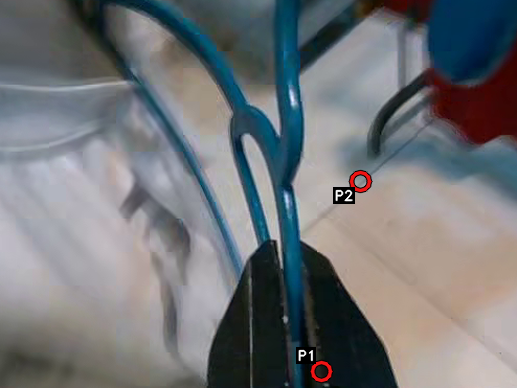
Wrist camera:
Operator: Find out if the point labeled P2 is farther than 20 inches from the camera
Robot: yes
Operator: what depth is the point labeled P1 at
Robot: roughly 2.7 inches
